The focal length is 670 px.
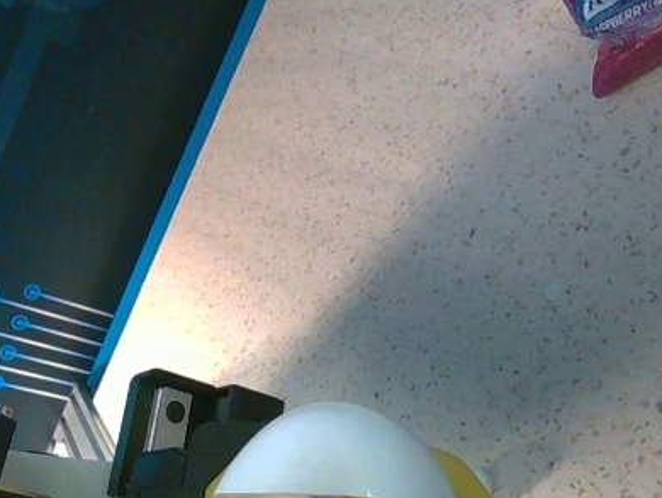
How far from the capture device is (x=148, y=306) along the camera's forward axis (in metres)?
0.662

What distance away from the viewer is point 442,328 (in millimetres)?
362

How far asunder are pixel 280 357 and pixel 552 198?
0.708 feet

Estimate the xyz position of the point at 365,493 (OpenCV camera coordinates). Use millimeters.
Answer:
(5, 34, 91)

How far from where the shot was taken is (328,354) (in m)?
0.425

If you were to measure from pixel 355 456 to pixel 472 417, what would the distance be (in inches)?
9.65

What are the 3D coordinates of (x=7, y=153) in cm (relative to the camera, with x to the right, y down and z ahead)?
(-32.6, -9.6, 65.1)

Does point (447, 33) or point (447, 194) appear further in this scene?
point (447, 33)

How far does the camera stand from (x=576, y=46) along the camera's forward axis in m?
0.360

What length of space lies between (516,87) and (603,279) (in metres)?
0.131

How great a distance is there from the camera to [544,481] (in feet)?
0.944

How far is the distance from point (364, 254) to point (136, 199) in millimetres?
392

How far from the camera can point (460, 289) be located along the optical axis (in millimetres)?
361

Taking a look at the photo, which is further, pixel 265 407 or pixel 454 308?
pixel 454 308

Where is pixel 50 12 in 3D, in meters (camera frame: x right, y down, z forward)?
(-0.275, -0.231, 0.642)

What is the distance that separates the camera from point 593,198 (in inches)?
12.63

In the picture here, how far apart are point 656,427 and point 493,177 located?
15.9 centimetres

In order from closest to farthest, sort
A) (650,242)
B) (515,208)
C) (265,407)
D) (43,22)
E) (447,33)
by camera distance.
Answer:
(265,407) → (650,242) → (515,208) → (447,33) → (43,22)

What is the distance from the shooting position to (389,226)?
16.68 inches

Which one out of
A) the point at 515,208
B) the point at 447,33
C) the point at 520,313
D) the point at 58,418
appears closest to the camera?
the point at 520,313

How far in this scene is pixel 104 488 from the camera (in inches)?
6.44

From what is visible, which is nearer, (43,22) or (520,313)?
(520,313)

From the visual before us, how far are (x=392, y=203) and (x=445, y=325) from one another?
100mm
